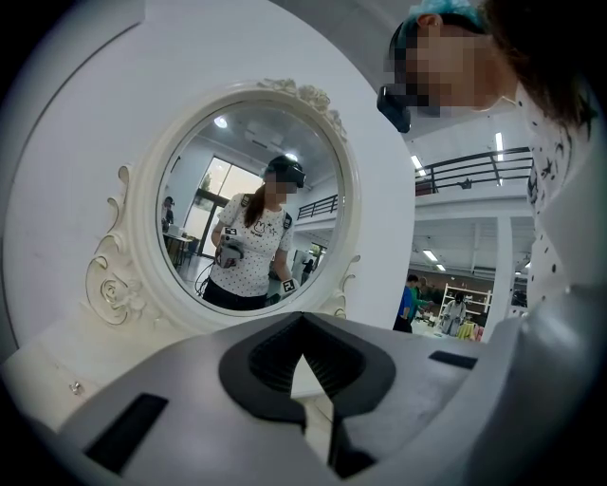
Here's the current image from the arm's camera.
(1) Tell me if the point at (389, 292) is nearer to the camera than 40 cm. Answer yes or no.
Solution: no
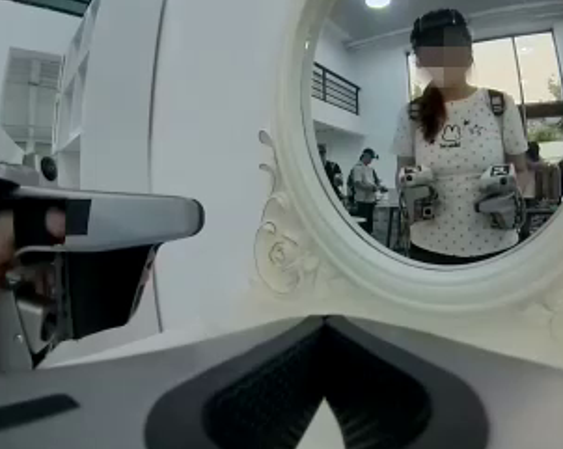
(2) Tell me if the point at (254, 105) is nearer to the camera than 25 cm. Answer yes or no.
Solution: no
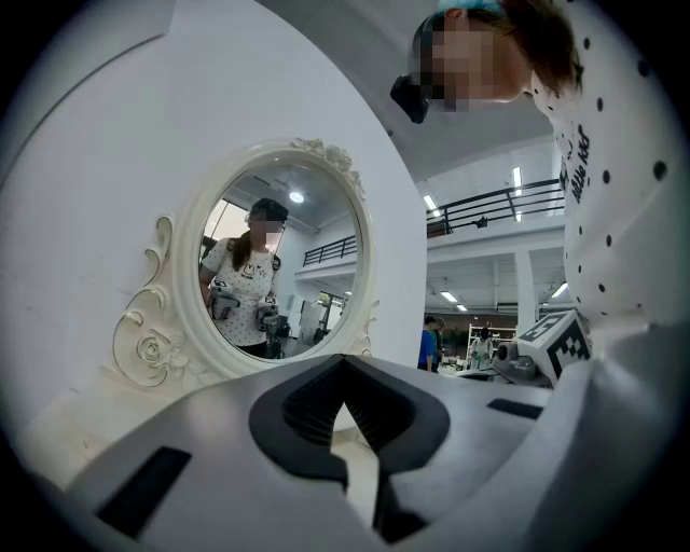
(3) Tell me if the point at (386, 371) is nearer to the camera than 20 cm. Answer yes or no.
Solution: yes
